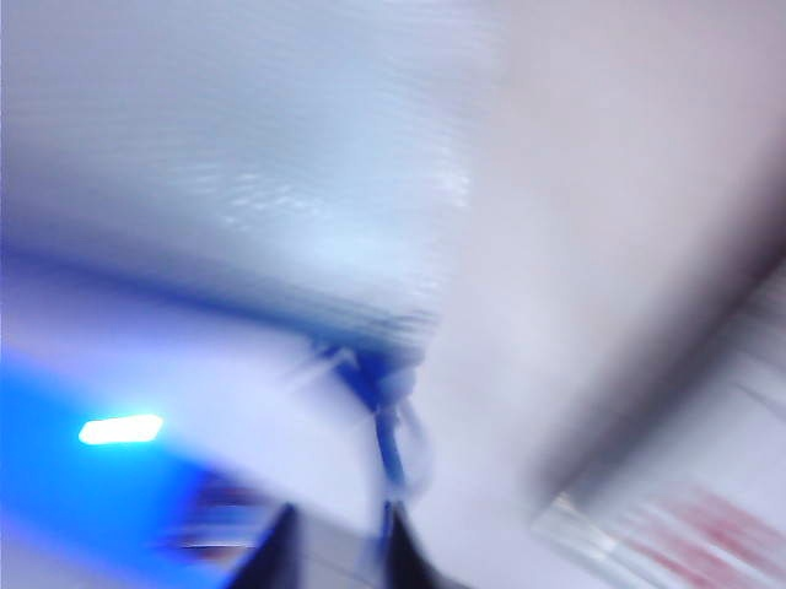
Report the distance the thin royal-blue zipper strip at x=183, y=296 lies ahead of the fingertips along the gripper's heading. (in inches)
Approx. 3.8 inches.

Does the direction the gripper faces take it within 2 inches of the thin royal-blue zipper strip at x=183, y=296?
No.

